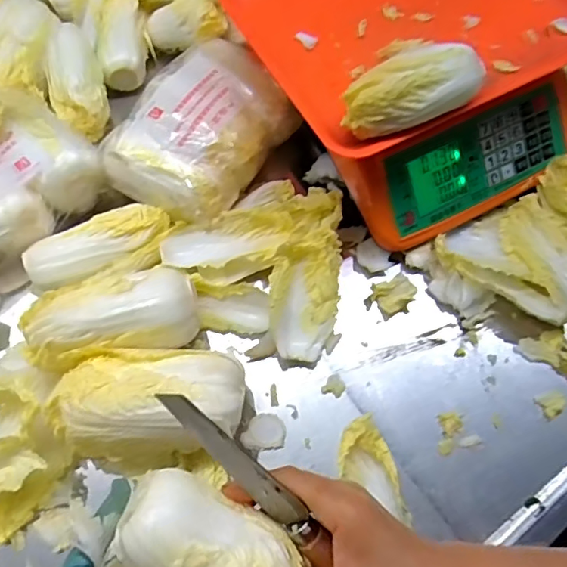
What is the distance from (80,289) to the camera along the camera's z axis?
41.6cm

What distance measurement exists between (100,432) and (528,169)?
441 mm

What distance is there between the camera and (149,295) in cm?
40.4

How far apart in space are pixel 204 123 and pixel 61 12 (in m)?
0.264

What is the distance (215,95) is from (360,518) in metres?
0.384

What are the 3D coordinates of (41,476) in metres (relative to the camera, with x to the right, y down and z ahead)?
(-0.190, 0.152, 0.414)

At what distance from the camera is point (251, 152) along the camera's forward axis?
493 mm

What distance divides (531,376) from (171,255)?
0.330 metres

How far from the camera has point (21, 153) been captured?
45.7 centimetres

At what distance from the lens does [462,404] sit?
17.51 inches

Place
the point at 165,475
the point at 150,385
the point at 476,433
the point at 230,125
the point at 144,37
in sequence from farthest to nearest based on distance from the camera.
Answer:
the point at 144,37, the point at 230,125, the point at 476,433, the point at 150,385, the point at 165,475

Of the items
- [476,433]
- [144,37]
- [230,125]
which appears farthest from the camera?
[144,37]

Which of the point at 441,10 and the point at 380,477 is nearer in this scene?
the point at 380,477

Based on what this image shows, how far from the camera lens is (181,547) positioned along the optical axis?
274mm

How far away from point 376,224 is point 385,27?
0.178 metres

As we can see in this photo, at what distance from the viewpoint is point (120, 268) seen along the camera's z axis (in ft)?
1.505

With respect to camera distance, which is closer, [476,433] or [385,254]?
[476,433]

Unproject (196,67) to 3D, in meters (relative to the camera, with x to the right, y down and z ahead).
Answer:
(-0.084, -0.208, 0.508)

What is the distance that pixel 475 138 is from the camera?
474mm

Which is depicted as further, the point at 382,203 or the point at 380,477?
the point at 382,203

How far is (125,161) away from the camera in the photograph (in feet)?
1.546

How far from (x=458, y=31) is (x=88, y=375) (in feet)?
1.398

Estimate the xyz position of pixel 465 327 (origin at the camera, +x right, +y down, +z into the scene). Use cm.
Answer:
(16.4, 4.0, 47.6)
